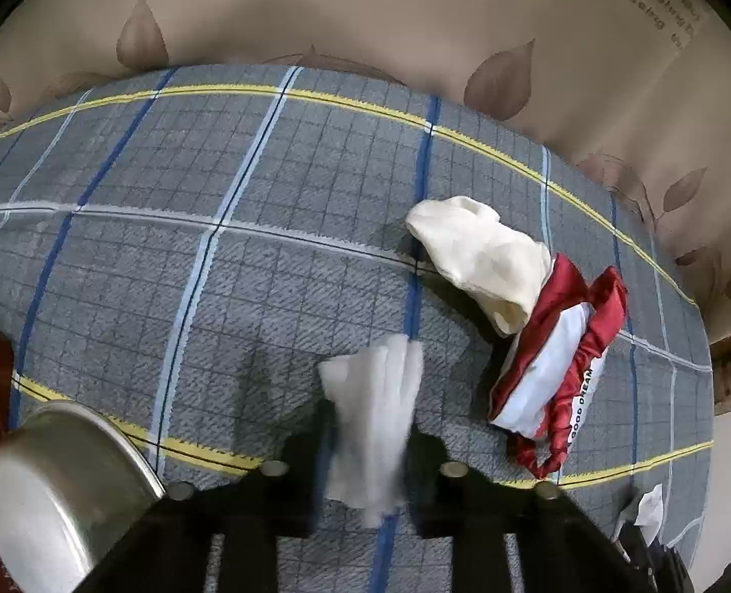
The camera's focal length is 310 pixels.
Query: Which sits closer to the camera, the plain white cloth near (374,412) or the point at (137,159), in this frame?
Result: plain white cloth near (374,412)
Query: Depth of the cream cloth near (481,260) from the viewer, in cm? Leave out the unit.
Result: 12.6
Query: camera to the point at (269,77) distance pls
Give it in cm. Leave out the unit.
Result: 17.6
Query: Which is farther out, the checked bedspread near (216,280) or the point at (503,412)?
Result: checked bedspread near (216,280)
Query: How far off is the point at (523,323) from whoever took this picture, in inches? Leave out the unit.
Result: 4.8
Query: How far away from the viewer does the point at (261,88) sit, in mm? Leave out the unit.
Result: 173
